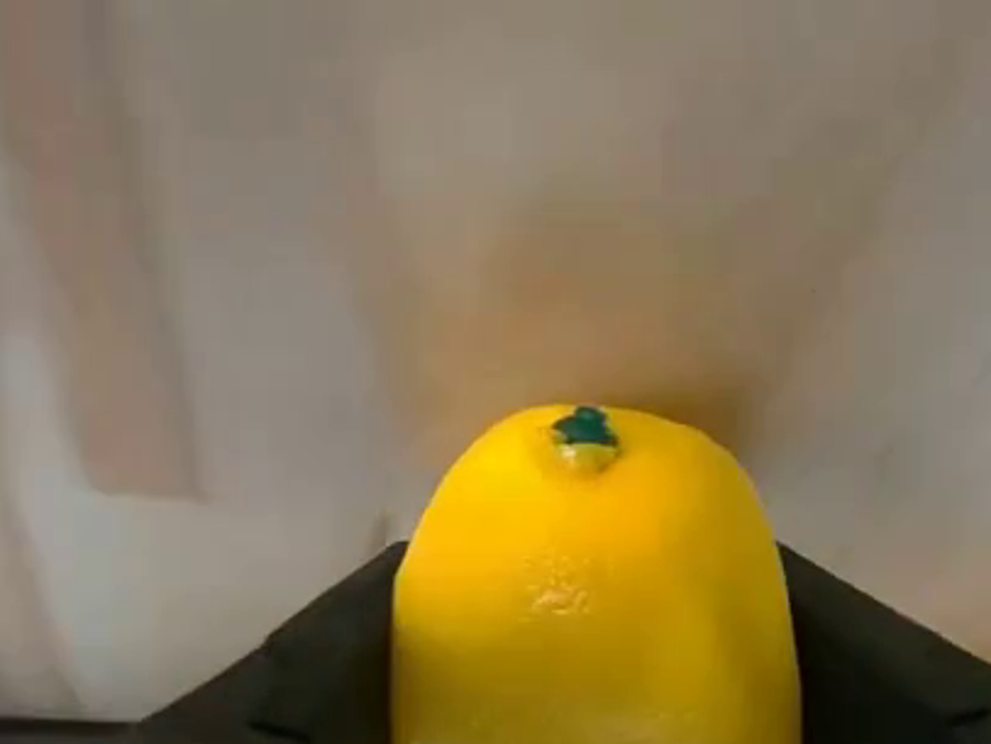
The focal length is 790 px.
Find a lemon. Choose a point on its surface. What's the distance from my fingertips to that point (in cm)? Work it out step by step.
Where the fingertips would meet: pixel (581, 584), depth ≈ 11.0 cm
Lemon: pixel (596, 691), depth ≈ 7.4 cm
Forward = object depth − fingertip depth = 7.4 − 11.0 = -3.6 cm
Right of the fingertips ≈ -0.2 cm
Down from the fingertips ≈ 0.4 cm
Total distance = √(forward² + right² + down²) = √((-3.6)² + (-0.2)² + 0.4²) = 3.6 cm
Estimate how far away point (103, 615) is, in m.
0.137
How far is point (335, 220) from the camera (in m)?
0.081
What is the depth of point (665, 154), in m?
0.077
